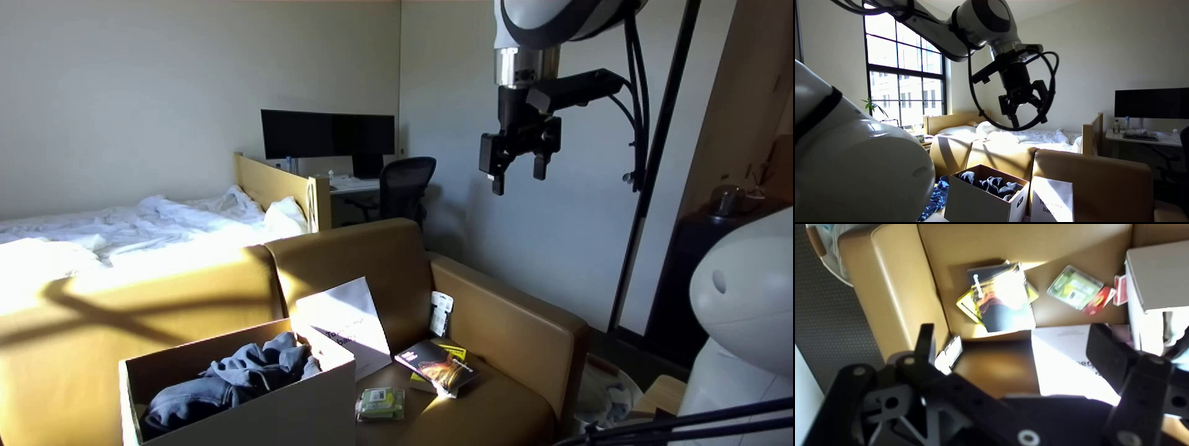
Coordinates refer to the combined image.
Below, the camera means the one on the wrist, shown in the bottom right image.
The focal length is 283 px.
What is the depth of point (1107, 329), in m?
0.149
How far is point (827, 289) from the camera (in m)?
1.467
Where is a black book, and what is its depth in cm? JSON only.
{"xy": [1003, 303], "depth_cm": 82.0}
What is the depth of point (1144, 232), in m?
0.713
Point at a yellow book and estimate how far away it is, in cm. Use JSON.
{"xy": [967, 305], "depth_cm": 87.8}
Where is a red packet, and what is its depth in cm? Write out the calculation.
Location: (1099, 300)
Edge pixels: (1088, 313), (1111, 287)
Apparent span = sqrt((1111 - 1088)^2 + (313 - 287)^2) = 35 px
Physical span: about 9.6 cm
Distance from the camera = focal length * physical span / apparent span = 283 * 9.6 / 35 = 77.6 cm
